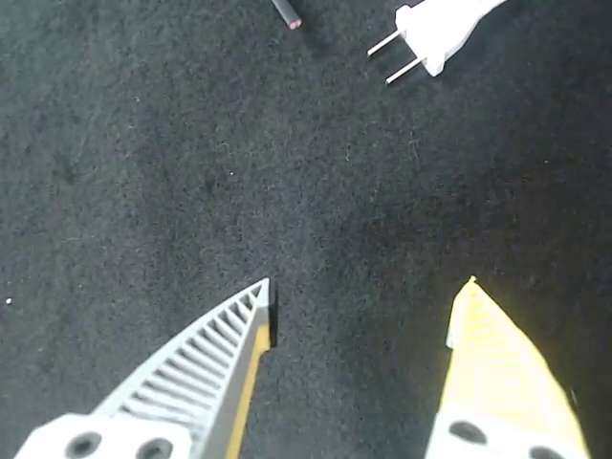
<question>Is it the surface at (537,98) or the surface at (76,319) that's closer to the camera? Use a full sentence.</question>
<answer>Out of the surface at (537,98) and the surface at (76,319), closest to the camera is the surface at (537,98).</answer>
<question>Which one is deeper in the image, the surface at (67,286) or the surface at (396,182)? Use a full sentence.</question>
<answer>Out of the surface at (396,182) and the surface at (67,286), the one further from the camera is the surface at (67,286).</answer>
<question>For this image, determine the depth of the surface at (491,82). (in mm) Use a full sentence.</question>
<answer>The camera sees the surface at (491,82) at a depth of 145 millimetres.</answer>
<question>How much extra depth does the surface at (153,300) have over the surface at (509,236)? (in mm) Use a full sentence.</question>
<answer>Depth-wise, the surface at (153,300) exceeds the surface at (509,236) by 25 millimetres.</answer>
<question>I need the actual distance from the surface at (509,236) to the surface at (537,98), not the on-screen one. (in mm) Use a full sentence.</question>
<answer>A string stretched from the surface at (509,236) to the surface at (537,98) would measure 47 millimetres.</answer>
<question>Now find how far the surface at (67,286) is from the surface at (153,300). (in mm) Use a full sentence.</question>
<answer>Taking depth into account, the surface at (153,300) and the surface at (67,286) are 39 millimetres apart.</answer>
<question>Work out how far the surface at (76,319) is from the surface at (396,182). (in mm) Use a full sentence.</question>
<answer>The distance from the surface at (76,319) to the surface at (396,182) is 134 millimetres.</answer>
